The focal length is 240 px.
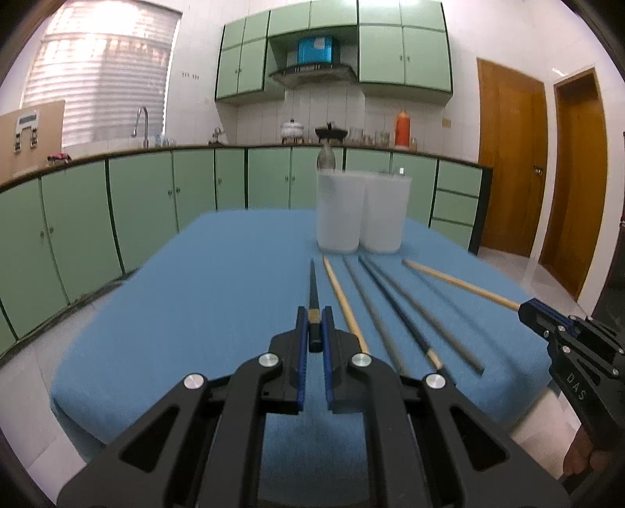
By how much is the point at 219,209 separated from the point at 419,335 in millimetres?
1976

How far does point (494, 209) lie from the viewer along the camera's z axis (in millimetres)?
1912

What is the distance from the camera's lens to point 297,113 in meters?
2.29

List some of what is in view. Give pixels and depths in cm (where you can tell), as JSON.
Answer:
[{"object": "counter", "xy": [117, 156]}, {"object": "blue tablecloth", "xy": [219, 297], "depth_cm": 23.9}]

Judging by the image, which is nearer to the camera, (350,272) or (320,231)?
(350,272)

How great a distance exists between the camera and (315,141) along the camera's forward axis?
2.34 meters

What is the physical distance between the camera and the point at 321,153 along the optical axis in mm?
369

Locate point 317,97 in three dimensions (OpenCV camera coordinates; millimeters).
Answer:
(43, -1689, 2146)

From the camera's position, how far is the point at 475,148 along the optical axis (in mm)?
1781

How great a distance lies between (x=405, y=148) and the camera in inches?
64.92

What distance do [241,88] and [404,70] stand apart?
61.81 inches

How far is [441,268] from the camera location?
1.087 feet

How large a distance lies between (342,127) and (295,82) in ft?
2.33

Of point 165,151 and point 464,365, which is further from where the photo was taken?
point 165,151

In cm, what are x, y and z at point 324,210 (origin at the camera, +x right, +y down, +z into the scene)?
(1.6, -6.9, 36.0)

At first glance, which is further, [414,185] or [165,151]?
[414,185]

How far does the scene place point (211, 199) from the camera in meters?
1.77

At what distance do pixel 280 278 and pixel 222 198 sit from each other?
185.5 centimetres
